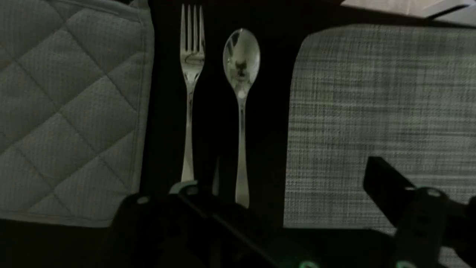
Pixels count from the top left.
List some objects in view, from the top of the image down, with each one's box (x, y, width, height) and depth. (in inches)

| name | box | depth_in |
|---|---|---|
| quilted gray pot holder | [0, 0, 154, 227] | 9.5 |
| silver fork | [180, 4, 25, 178] | 9.7 |
| quilted gray pot holder | [284, 25, 192, 208] | 10.5 |
| silver spoon | [223, 28, 37, 180] | 9.2 |

